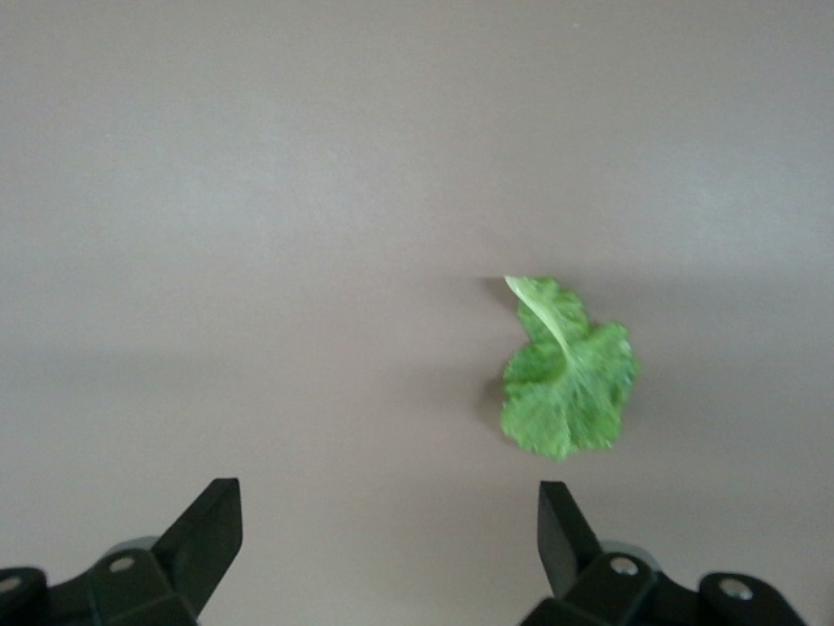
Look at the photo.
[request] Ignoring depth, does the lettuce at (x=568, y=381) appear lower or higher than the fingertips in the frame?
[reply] Higher.
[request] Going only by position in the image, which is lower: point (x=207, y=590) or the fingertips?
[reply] Point (x=207, y=590).
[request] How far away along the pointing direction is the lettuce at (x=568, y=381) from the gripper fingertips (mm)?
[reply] 259 mm.
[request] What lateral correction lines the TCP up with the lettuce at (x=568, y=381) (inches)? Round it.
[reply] Right 5 in.
